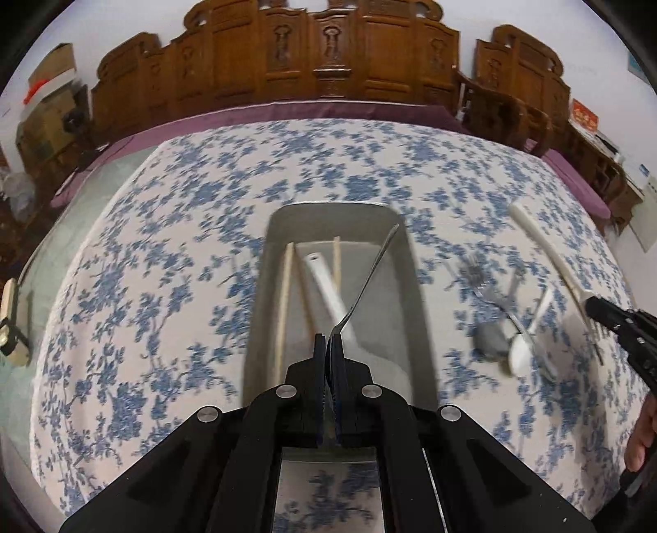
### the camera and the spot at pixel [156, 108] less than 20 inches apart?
No

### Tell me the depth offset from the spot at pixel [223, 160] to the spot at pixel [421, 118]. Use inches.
Approx. 16.3 inches

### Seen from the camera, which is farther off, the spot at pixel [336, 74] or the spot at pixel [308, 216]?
The spot at pixel [336, 74]

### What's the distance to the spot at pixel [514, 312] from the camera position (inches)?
Approx. 8.7 inches

